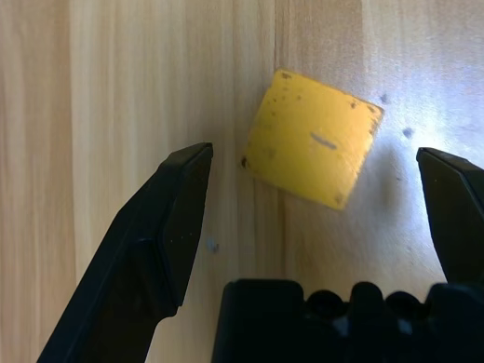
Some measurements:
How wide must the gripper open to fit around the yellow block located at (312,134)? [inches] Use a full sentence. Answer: A gripper closing on the yellow block located at (312,134) needs an opening of about 1.6 inches.
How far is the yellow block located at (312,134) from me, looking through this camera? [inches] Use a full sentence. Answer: In this image, the depth of the yellow block located at (312,134) is roughly 4.9 inches.
